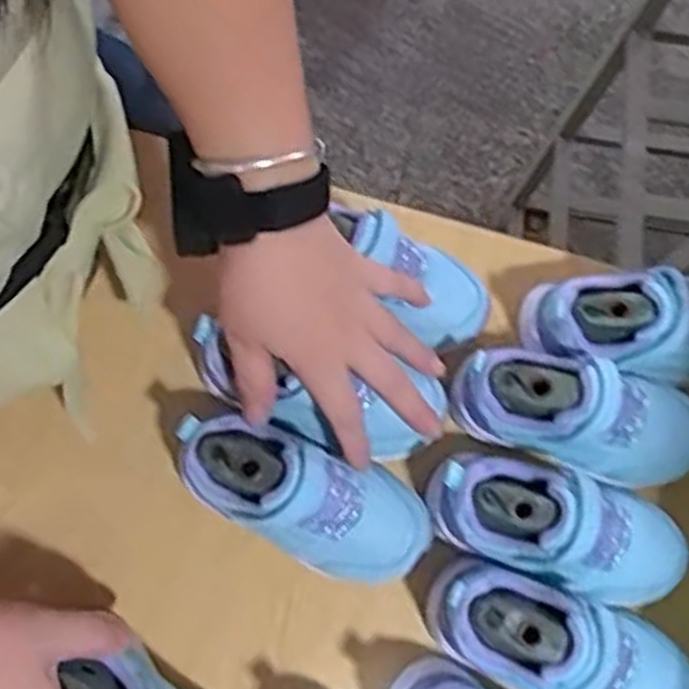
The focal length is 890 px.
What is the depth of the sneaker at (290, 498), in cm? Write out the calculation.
Opposite edges: (178, 451), (430, 545)
Physical size across the view: about 16.0 cm
Size in pixels = sqrt((430 - 178)^2 + (545 - 451)^2) = 269 px
Depth = focal length * physical size / size in pixels = 890 * 16.0 / 269 = 52.9 cm
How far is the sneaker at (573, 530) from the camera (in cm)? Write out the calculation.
Opposite edges: (430, 477), (685, 574)
Physical size across the view: about 15.8 cm
Size in pixels = sqrt((685 - 430)^2 + (574 - 477)^2) = 273 px
Depth = focal length * physical size / size in pixels = 890 * 15.8 / 273 = 51.5 cm
